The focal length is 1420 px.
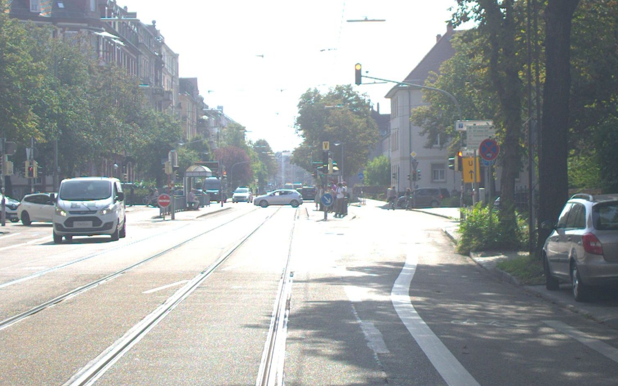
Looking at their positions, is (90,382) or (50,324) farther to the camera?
(50,324)

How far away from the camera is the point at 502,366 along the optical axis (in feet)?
40.8

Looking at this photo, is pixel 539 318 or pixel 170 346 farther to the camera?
pixel 539 318

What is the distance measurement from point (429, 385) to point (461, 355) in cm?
192

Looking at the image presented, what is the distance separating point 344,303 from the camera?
1881cm

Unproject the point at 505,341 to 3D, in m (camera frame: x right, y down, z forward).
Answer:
(2.02, 1.52, 14.63)

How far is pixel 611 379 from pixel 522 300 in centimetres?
867

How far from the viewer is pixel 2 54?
78240mm

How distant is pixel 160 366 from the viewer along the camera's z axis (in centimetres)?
1210

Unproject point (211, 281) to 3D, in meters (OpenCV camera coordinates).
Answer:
(-1.60, 1.44, 23.26)

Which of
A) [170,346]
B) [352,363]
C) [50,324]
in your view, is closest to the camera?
[352,363]

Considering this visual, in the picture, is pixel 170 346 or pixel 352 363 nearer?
pixel 352 363

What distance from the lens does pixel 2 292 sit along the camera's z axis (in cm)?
2105

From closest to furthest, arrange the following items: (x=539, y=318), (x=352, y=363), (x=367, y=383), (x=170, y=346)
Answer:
(x=367, y=383), (x=352, y=363), (x=170, y=346), (x=539, y=318)

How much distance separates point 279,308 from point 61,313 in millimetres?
2785

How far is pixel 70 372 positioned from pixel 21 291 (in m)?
9.65

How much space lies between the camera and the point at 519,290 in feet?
73.8

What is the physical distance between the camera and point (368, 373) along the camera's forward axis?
1168 cm

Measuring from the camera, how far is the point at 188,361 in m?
12.5

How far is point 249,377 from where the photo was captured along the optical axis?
1143 centimetres

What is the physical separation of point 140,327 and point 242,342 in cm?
204

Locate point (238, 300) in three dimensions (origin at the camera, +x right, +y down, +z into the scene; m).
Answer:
(-0.96, 1.45, 19.20)

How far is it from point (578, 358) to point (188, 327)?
4.41 metres
